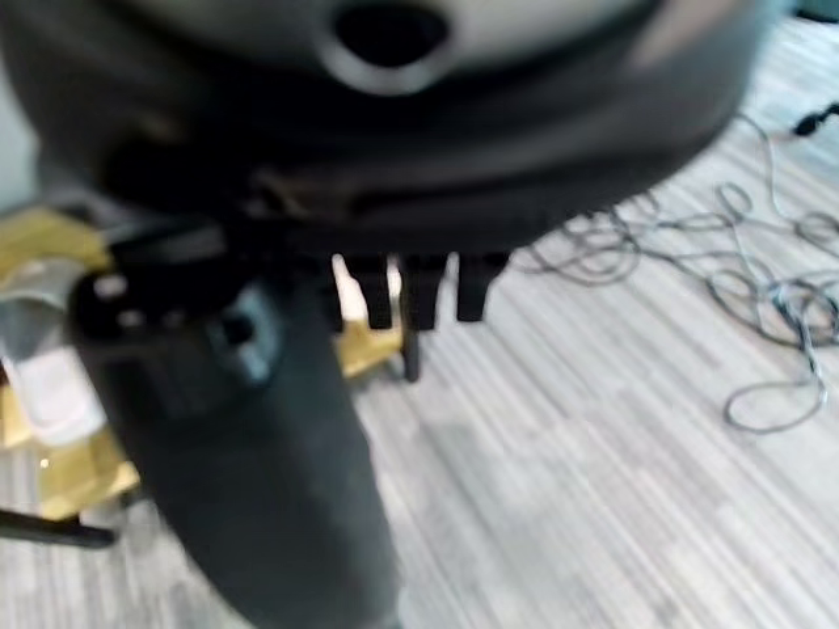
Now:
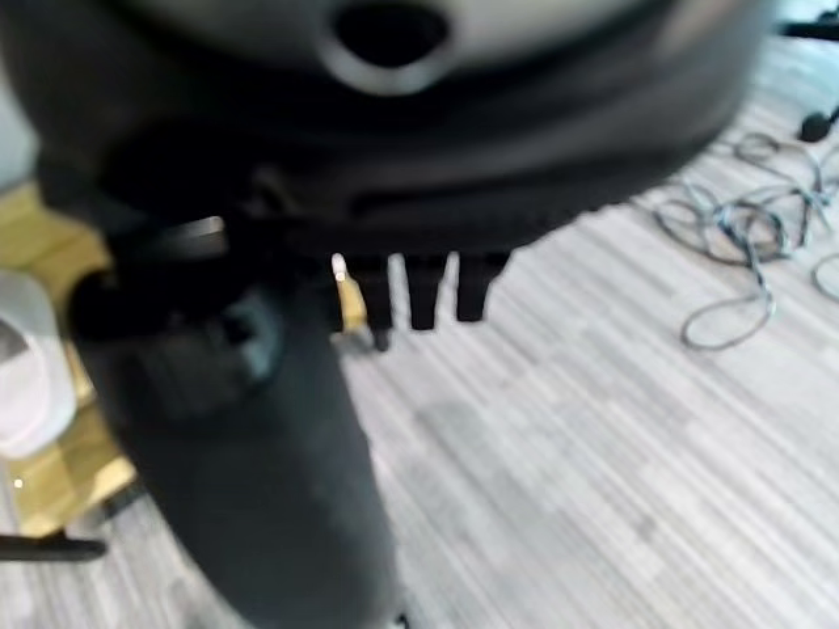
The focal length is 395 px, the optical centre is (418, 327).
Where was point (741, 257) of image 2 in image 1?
[794, 338]
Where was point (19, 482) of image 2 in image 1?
[45, 462]
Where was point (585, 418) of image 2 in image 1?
[613, 484]
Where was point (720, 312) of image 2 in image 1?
[767, 393]
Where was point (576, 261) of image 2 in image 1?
[619, 318]
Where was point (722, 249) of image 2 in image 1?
[775, 328]
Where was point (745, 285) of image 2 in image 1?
[795, 368]
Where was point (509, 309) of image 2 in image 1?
[545, 358]
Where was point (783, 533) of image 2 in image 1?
out of view
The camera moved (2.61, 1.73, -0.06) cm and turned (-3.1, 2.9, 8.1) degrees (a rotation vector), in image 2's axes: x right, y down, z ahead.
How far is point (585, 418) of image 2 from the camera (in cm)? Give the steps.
Match in image 1: (613, 484)
Lens distortion: small
Without the rotation = (613, 484) rotated by (3.1, -2.9, -8.1) degrees = (603, 430)
Shift in x = 603 − 585 = 18 px
Pixels from centre = 603 − 418 = 185 px
Depth = (focal length × move right − pixels from centre × move ahead) ÷ shift = (395 × 2.61 − 185 × (-0.06)) ÷ 18 = (1030.95 − (-11.1)) ÷ 18 = 1042.05 ÷ 18 = 57.9 cm
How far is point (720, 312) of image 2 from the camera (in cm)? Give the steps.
Match in image 1: (767, 393)
Lens distortion: small
Without the rotation = (767, 393) rotated by (3.1, -2.9, -8.1) degrees = (736, 323)
Shift in x = 736 − 720 = 16 px
Pixels from centre = 736 − 418 = 318 px
Depth = (focal length × move right − pixels from centre × move ahead) ÷ shift = (395 × 2.61 − 318 × (-0.06)) ÷ 16 = (1030.95 − (-19.08)) ÷ 16 = 1050.03 ÷ 16 = 65.6 cm
